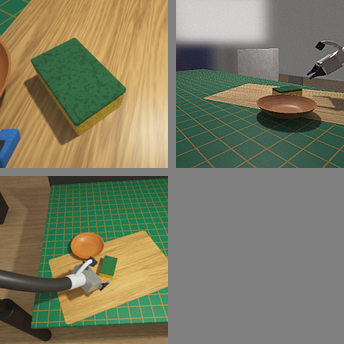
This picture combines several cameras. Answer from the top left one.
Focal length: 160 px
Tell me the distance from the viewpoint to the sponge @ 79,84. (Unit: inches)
~6.8 inches
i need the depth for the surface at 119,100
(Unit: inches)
~7.0 inches
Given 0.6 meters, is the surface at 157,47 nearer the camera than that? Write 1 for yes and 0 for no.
1
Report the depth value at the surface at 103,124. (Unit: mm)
~189 millimeters
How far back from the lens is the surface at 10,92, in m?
~0.217 meters
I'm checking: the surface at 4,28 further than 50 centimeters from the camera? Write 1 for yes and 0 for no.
0
